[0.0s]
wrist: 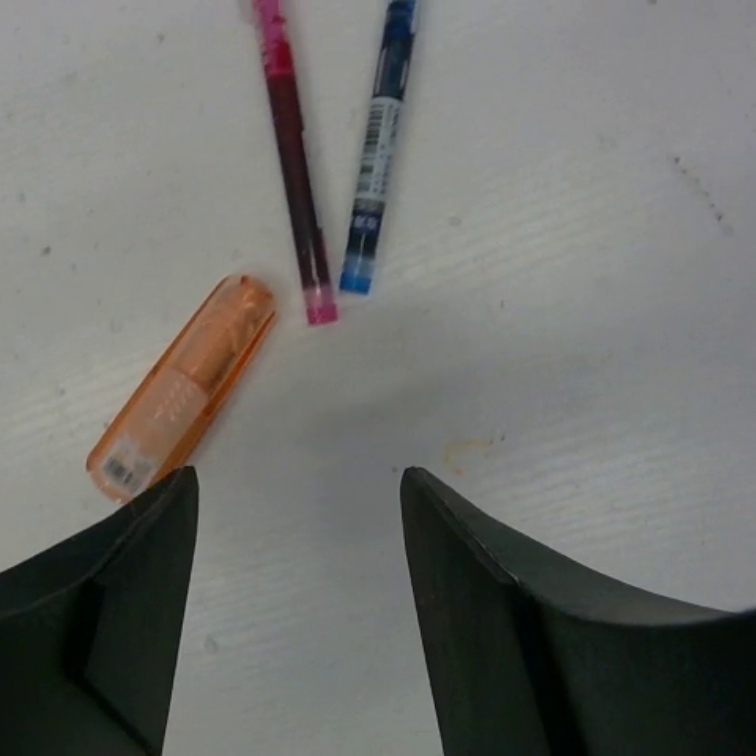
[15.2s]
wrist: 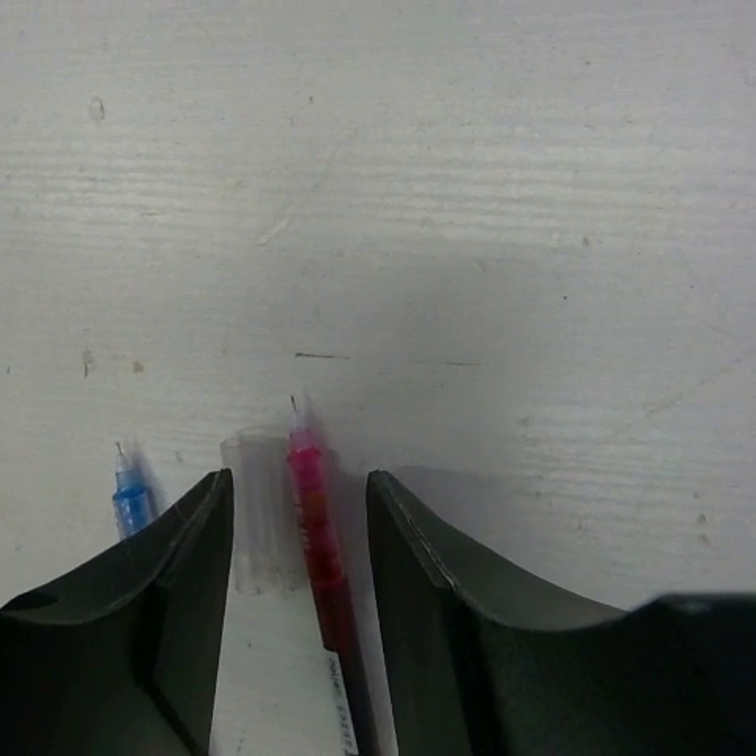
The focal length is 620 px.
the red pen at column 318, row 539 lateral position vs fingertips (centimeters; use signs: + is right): 0.5
